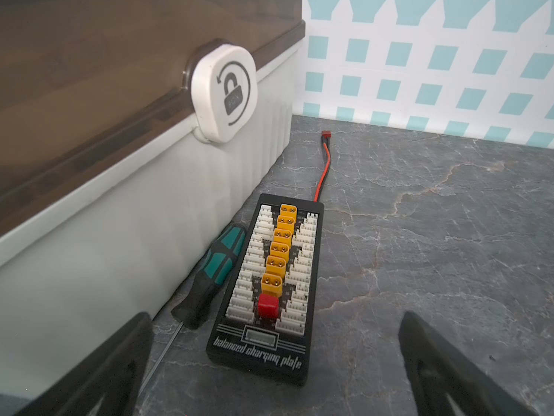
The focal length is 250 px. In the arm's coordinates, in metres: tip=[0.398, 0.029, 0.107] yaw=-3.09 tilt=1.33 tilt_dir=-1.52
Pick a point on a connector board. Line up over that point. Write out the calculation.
Connector board: pixel (259, 340)
Going straight down, the gripper lands at: (271, 394)
Offset right in the image ~ -0.009 m
Offset up in the image ~ 0.023 m
Image right, in the arm's axes = (cos(yaw), sin(yaw)) = (cos(-3.09), sin(-3.09)) = (-0.999, -0.052)
Image up, in the arm's axes = (-sin(yaw), cos(yaw)) = (0.052, -0.999)
Move = offset right * image right + offset up * image up = -0.009 * (-0.999, -0.052) + 0.023 * (0.052, -0.999) = (0.010, -0.023) m
Goal = tip + move = (0.398, 0.029) + (0.010, -0.023) = (0.408, 0.006) m
Distance to move = sqrt(0.010**2 + (-0.023)**2) = 0.025 m
Lined up already (within 0.02 m)? 0.025 >= 0.02, so no
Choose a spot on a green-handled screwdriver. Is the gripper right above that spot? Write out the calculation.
Green-handled screwdriver: pixel (190, 312)
Going straight down, the gripper lands at: (271, 394)
Offset right in the image ~ -0.058 m
Offset up in the image ~ 0.039 m
Image right, in the arm's axes = (cos(yaw), sin(yaw)) = (cos(-3.09), sin(-3.09)) = (-0.999, -0.052)
Image up, in the arm's axes = (-sin(yaw), cos(yaw)) = (0.052, -0.999)
Move = offset right * image right + offset up * image up = -0.058 * (-0.999, -0.052) + 0.039 * (0.052, -0.999) = (0.060, -0.036) m
Goal = tip + move = (0.398, 0.029) + (0.060, -0.036) = (0.458, -0.007) m
Distance to move = sqrt(0.060**2 + (-0.036)**2) = 0.070 m
Lined up (within 0.02 m)? 0.070 >= 0.02, so no
